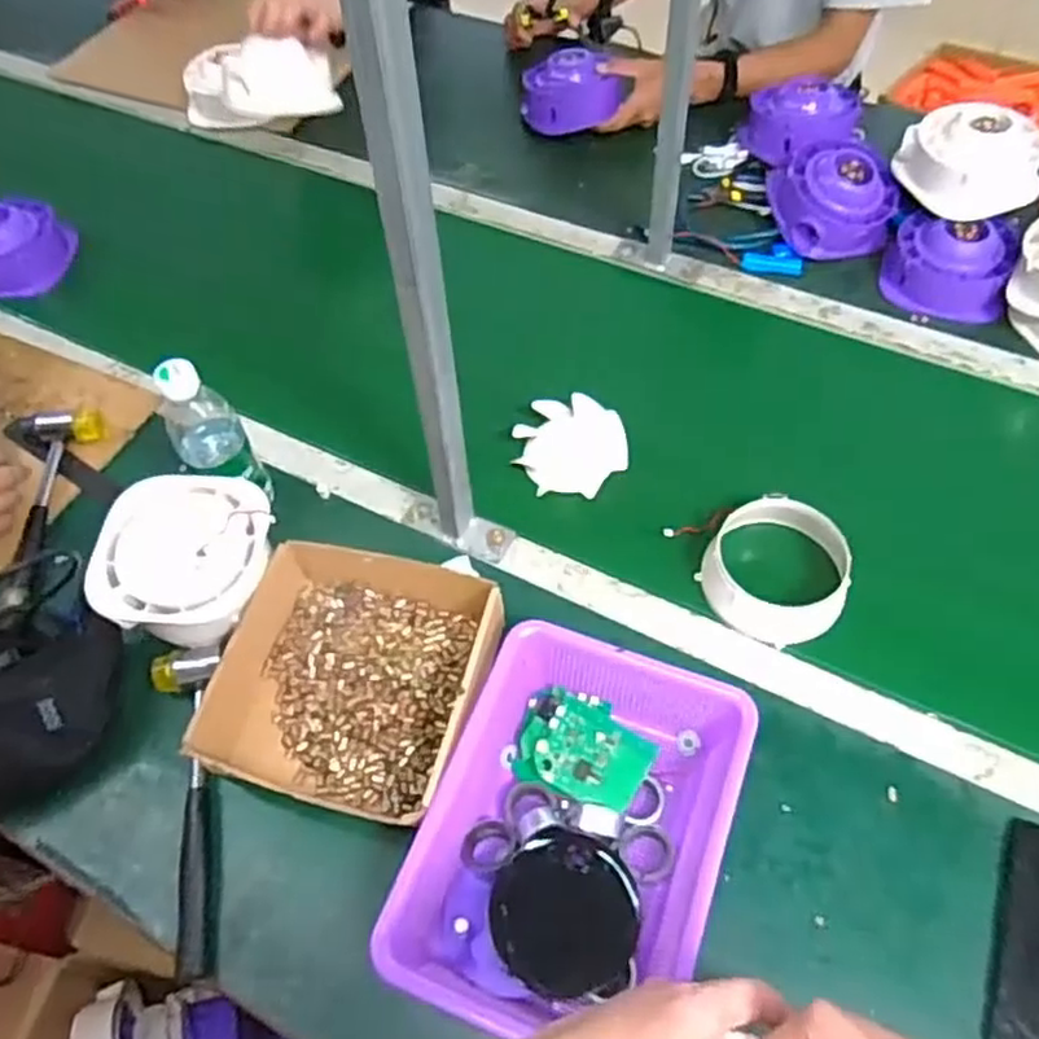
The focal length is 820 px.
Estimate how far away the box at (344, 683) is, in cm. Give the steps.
Edge pixels: (403, 557), (295, 799)
Actual size ≈ 22.2 cm
Apparent size = √((403 − 295)² + (799 − 557)²) = 265 px
Distance = focal length × actual size / apparent size = 820 × 22.2 / 265 = 68.7 cm
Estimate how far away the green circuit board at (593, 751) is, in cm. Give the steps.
Edge pixels: (520, 725), (648, 776)
Actual size ≈ 11.0 cm
Apparent size = √((648 − 520)² + (776 − 725)²) = 138 px
Distance = focal length × actual size / apparent size = 820 × 11.0 / 138 = 65.4 cm
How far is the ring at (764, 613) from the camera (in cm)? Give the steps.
Edge pixels: (696, 575), (851, 574)
Actual size ≈ 13.6 cm
Apparent size = √((851 − 696)² + (575 − 574)²) = 155 px
Distance = focal length × actual size / apparent size = 820 × 13.6 / 155 = 71.9 cm
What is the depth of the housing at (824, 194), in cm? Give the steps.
Edge pixels: (766, 194), (899, 194)
Actual size ≈ 15.6 cm
Apparent size = 899 − 766 = 133 px
Distance = focal length × actual size / apparent size = 820 × 15.6 / 133 = 96.2 cm
